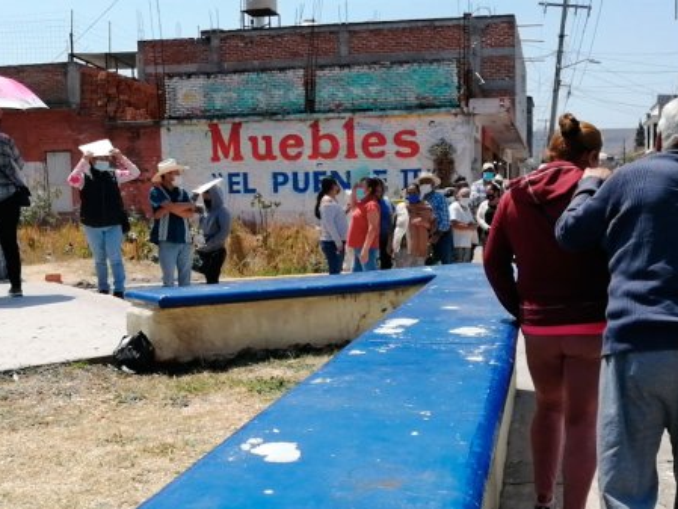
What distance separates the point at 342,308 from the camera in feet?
22.4

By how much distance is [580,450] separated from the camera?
10.9 ft

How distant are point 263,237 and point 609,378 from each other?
14.4m

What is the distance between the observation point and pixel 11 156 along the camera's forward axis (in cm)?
754

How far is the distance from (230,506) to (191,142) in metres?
22.4

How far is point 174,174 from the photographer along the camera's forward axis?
29.3 feet

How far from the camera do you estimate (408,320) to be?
4.47 metres

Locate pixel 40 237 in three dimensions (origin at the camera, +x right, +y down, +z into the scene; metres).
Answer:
(-6.62, -0.37, 18.88)

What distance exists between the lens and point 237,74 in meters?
23.4

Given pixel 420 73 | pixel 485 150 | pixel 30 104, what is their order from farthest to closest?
pixel 485 150, pixel 420 73, pixel 30 104

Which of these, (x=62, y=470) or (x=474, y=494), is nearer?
(x=474, y=494)

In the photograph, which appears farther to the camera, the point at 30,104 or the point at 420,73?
the point at 420,73

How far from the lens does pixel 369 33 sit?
33.0 m

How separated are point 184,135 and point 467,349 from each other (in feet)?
68.4

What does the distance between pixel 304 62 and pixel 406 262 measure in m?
24.6

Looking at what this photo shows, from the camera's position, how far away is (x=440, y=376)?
10.6 ft

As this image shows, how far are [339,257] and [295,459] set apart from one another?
8439 millimetres

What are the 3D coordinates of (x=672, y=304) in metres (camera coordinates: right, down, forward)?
(1.04, 0.16, 2.69)

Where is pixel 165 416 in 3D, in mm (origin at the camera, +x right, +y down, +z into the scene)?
(-1016, 945, 4998)

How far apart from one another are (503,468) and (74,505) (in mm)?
2067

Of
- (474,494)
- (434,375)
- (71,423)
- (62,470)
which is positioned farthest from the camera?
(71,423)

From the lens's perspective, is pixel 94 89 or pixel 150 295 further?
pixel 94 89

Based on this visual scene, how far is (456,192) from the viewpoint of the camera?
43.4 ft
